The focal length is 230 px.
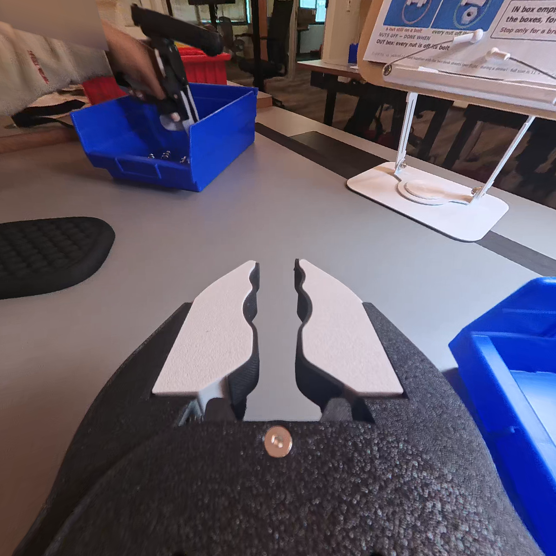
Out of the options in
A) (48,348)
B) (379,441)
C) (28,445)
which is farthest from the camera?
(48,348)

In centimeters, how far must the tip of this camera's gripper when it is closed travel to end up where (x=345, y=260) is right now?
17.5

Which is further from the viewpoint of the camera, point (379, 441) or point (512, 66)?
point (512, 66)

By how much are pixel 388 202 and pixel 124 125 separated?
507mm

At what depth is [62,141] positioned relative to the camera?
551mm

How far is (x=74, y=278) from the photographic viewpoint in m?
0.260

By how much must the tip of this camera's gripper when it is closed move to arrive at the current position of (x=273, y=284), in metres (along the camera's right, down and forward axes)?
(-0.005, 0.015, 0.124)

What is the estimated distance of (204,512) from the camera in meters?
0.041

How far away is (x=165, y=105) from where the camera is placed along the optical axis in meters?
0.401

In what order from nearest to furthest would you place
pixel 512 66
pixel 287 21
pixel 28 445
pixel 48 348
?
1. pixel 28 445
2. pixel 48 348
3. pixel 512 66
4. pixel 287 21

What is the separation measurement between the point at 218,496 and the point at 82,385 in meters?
0.220

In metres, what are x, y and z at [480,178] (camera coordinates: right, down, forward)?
(1.266, -0.620, 1.458)

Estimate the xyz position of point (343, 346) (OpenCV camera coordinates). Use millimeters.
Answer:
(21, 22, 76)

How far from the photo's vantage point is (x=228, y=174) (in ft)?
1.481

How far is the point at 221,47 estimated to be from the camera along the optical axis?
37.2cm

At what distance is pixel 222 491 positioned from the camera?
43 millimetres

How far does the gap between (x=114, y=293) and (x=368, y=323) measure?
0.275 metres

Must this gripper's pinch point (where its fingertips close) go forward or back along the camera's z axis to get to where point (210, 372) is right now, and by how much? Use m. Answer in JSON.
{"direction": "back", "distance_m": 0.077}

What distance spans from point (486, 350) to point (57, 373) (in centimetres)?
33.8

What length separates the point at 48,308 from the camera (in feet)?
0.799

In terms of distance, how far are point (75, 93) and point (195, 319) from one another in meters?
1.099

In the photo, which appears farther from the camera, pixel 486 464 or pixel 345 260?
pixel 345 260

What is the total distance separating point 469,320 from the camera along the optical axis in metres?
0.238

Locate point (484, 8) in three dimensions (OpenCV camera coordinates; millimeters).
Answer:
(217, -283, 245)

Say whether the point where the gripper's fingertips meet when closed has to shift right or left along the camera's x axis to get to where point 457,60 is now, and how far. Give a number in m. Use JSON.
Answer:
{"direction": "right", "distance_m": 0.207}

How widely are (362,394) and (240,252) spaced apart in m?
0.260

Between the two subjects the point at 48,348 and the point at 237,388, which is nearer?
the point at 237,388
